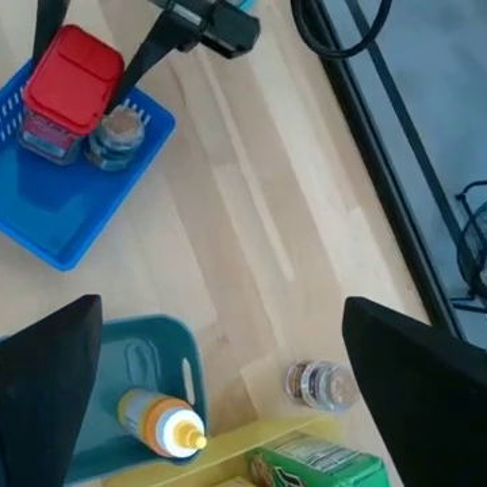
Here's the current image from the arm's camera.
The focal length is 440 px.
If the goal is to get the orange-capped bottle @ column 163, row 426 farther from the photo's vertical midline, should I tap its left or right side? Right.
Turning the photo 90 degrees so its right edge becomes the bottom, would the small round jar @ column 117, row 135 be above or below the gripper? Above.
